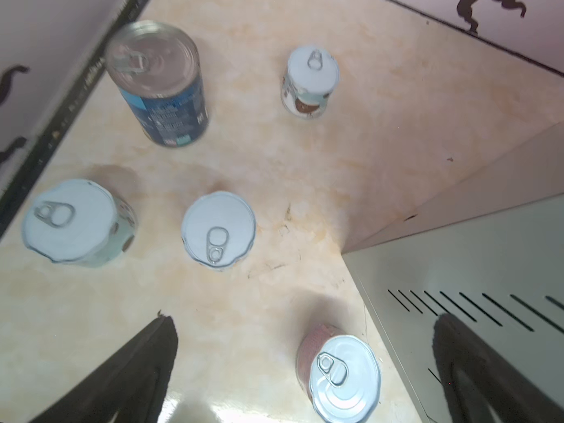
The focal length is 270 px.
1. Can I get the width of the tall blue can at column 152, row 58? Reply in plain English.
Measured across, the tall blue can at column 152, row 58 comes to 8.1 cm.
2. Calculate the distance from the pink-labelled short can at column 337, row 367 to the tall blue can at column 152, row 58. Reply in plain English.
The pink-labelled short can at column 337, row 367 and the tall blue can at column 152, row 58 are 34.0 cm apart.
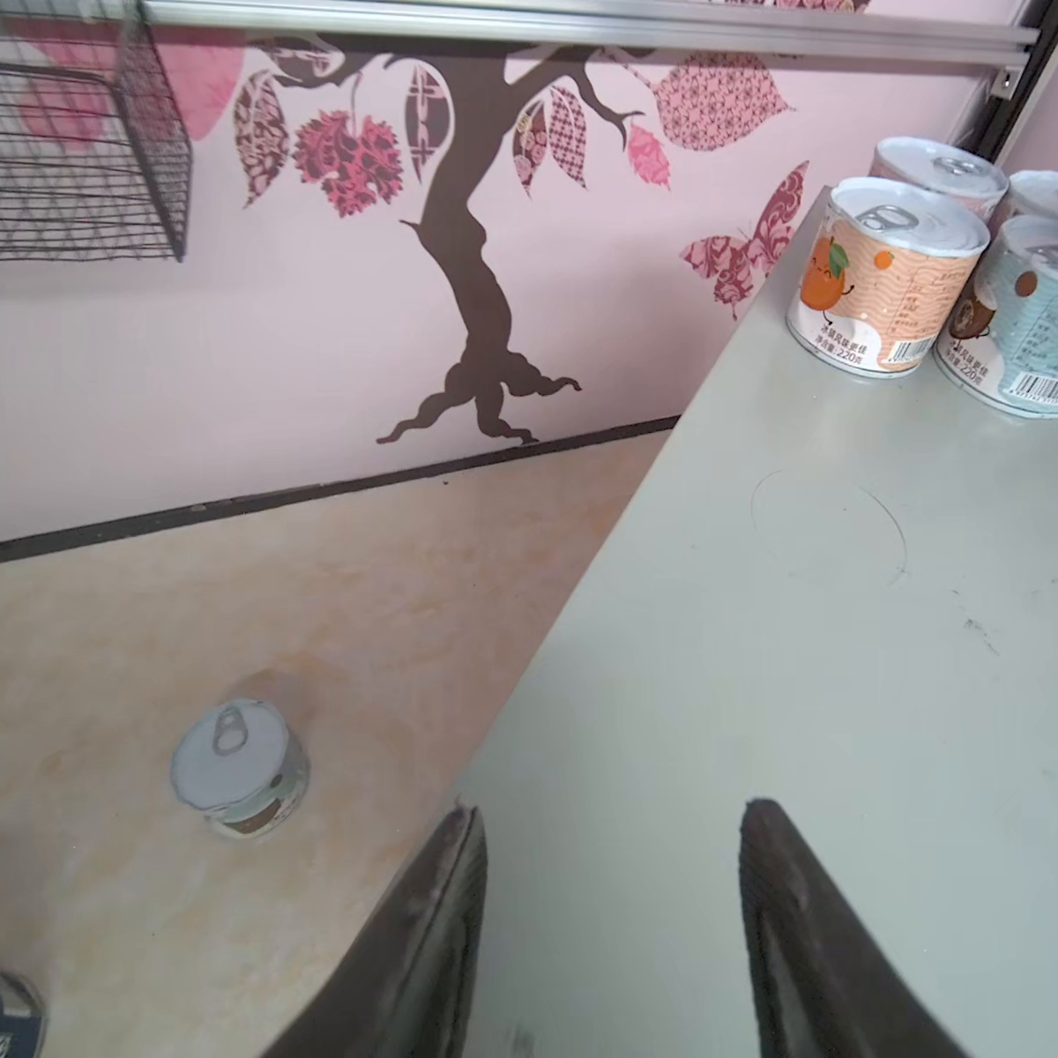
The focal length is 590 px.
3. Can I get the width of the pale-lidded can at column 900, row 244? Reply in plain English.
Measured across, the pale-lidded can at column 900, row 244 comes to 7.1 cm.
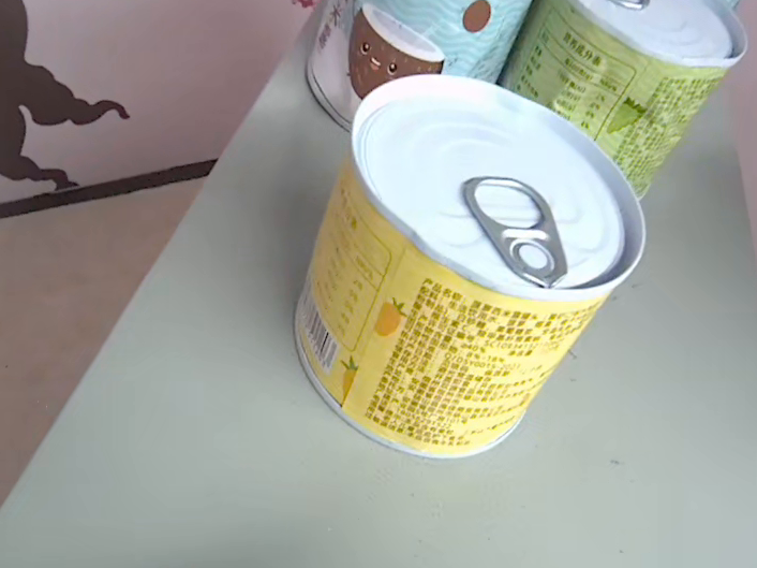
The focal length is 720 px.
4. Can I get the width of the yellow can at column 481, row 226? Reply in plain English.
Measured across, the yellow can at column 481, row 226 comes to 6.5 cm.
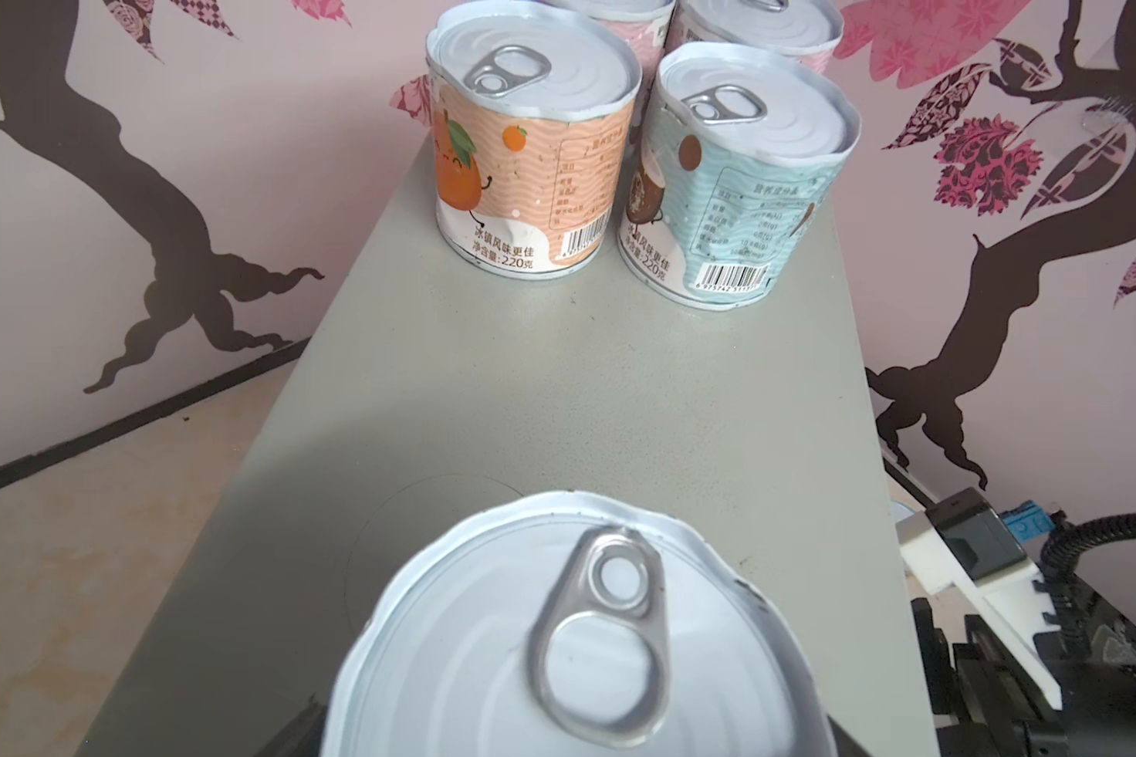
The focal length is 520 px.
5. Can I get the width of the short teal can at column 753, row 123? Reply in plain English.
Measured across, the short teal can at column 753, row 123 comes to 6.9 cm.
